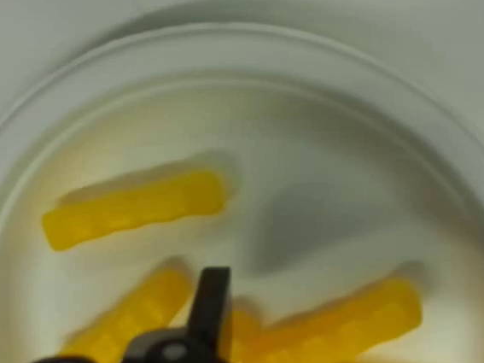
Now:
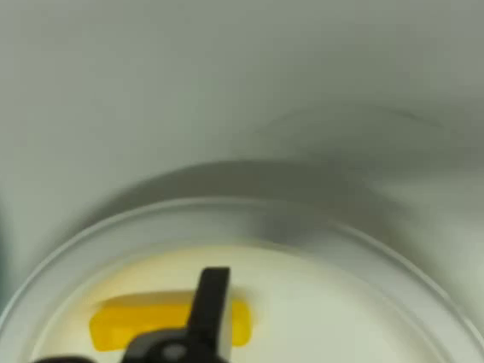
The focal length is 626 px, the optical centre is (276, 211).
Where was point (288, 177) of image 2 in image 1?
[200, 19]
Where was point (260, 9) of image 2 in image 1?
out of view
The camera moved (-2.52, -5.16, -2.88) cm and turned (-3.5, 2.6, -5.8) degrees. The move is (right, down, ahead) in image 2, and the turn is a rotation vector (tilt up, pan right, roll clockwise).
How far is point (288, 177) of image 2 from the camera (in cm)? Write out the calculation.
In image 1: (200, 19)
Lens distortion: small
Corrected for the turn = (200, 19) rotated by (3.5, -2.6, 5.8) degrees = (191, -33)
Shift in y = -33 − 177 = -210 px
Pixels from centre = -33 − 211 = -244 px
Depth = (focal length × move down − pixels from centre × move ahead) / shift = (626 × (-5.16) − (-244) × (-2.88)) / (-210) = (-3230.16 − 702.72) / (-210) = -3932.88 / (-210) = 18.7 cm
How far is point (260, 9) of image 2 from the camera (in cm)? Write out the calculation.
In image 1: out of view, so can't triangulate
Depth ≈ 17.3 cm
